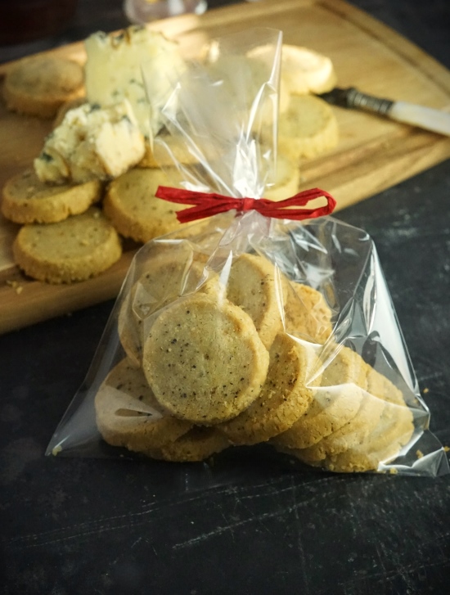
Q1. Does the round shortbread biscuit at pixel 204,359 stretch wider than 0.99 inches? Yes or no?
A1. yes

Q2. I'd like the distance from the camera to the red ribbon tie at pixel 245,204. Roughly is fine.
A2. 0.46 meters

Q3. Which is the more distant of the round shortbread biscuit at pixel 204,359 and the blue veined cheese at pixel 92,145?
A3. the blue veined cheese

